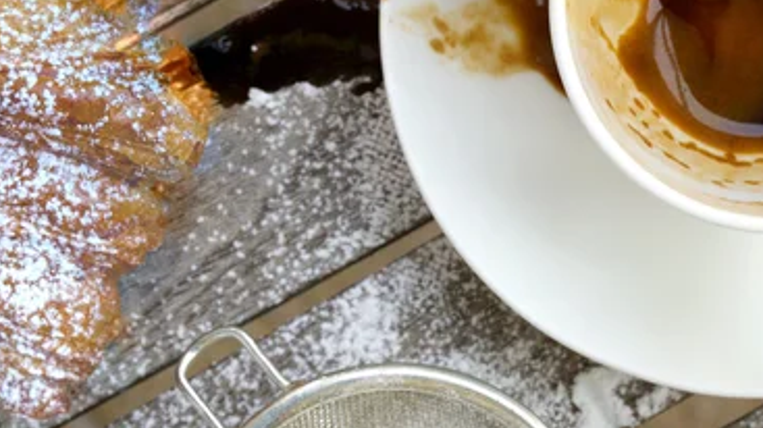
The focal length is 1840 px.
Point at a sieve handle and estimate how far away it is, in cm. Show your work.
Location: (200, 350)
Opposite edges: (188, 395), (258, 345)
Size in the image = √((258 - 188)² + (395 - 345)²) = 86 px
Real size ≈ 1.8 cm
Depth = focal length · real size / size in the image = 1840 · 1.8 / 86 = 38.5 cm
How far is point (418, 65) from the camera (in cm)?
37.8
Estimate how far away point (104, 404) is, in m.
0.431
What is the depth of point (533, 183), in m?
0.382
